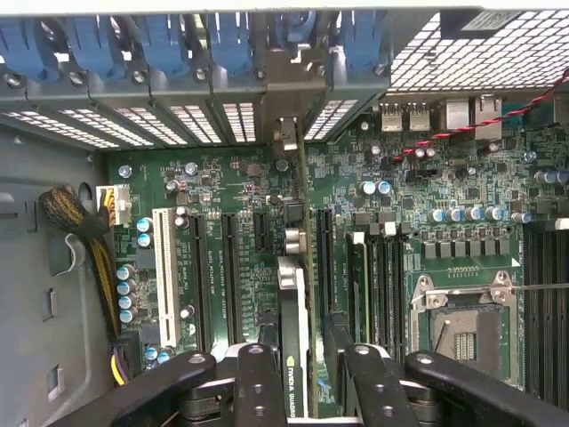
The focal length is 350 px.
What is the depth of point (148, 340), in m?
0.222
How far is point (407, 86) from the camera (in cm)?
18.7
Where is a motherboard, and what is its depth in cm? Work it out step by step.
Position in the image: (410, 244)
Endpoints: (118, 282), (526, 249)
Apparent size = √((526 - 118)² + (282 - 249)²) = 409 px
Physical size ≈ 27.4 cm
Distance = focal length · physical size / apparent size = 350 · 27.4 / 409 = 23.4 cm
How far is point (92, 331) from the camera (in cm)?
20.4
